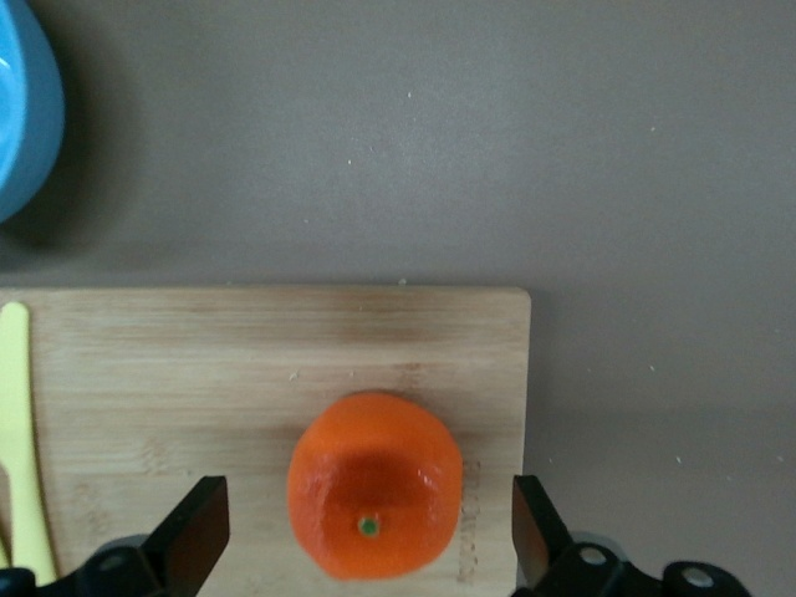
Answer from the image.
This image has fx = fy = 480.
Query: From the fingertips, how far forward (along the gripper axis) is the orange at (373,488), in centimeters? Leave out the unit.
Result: 1.5
